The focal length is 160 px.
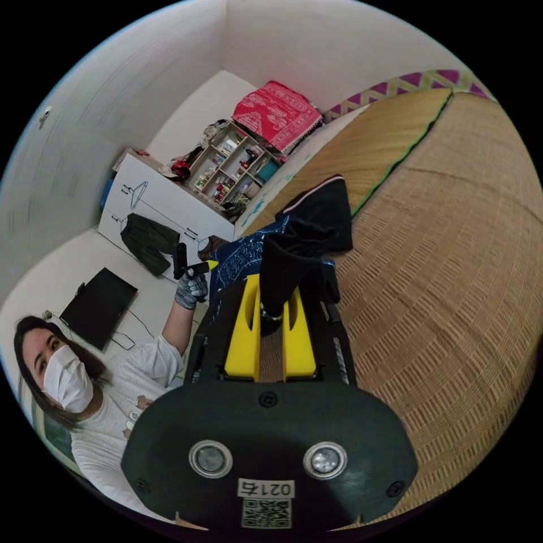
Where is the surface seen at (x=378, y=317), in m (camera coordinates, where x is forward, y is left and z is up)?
(0.224, -0.172, -0.066)

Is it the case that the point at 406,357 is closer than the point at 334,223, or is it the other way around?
the point at 406,357

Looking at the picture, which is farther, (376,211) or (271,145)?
(271,145)

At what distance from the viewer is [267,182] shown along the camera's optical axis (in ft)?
6.60

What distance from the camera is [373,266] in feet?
0.91

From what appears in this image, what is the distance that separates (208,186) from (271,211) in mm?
1871

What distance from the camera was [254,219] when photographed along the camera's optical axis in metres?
1.24

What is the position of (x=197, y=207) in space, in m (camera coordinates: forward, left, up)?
(1.879, 1.005, 0.908)

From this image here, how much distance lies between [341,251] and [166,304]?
2.37m

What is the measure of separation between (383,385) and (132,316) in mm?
2210

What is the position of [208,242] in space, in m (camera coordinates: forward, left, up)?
(2.120, 0.905, 0.470)

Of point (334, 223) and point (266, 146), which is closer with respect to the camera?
point (334, 223)

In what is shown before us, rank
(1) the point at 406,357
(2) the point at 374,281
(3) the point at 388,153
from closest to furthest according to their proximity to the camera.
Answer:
(1) the point at 406,357 < (2) the point at 374,281 < (3) the point at 388,153

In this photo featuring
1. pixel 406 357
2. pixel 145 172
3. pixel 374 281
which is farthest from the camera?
pixel 145 172

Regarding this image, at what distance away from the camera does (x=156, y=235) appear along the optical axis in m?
1.87

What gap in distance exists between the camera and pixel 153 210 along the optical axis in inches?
67.98

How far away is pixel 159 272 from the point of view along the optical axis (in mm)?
2085

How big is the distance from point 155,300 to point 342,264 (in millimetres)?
2348

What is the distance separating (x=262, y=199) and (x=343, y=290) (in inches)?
56.71

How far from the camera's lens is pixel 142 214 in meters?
1.70

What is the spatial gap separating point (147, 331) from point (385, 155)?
238.6 cm

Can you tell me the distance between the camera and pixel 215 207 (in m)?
2.08

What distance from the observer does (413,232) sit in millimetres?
231
